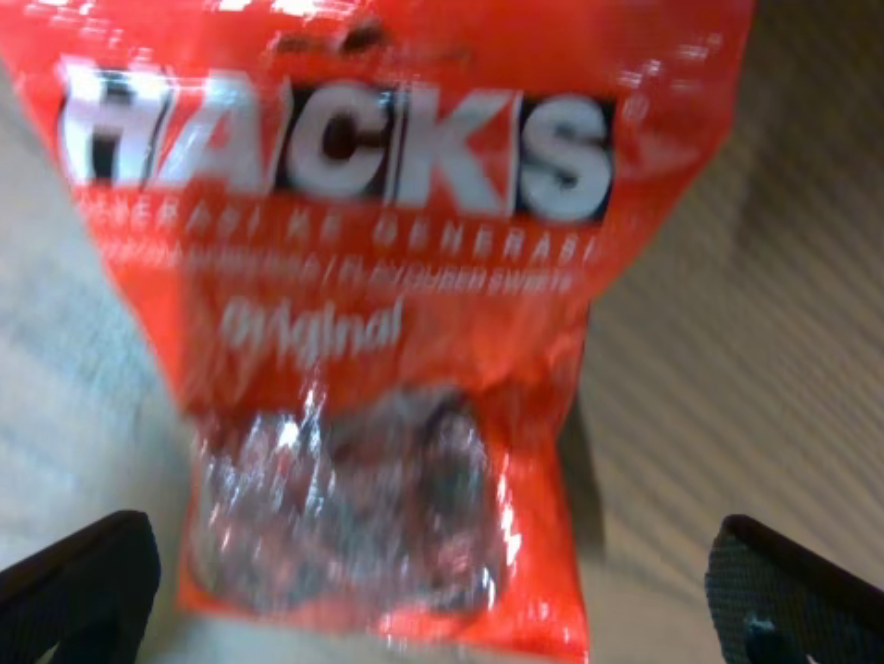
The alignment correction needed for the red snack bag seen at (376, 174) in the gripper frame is 7 millimeters left and 54 millimeters up.
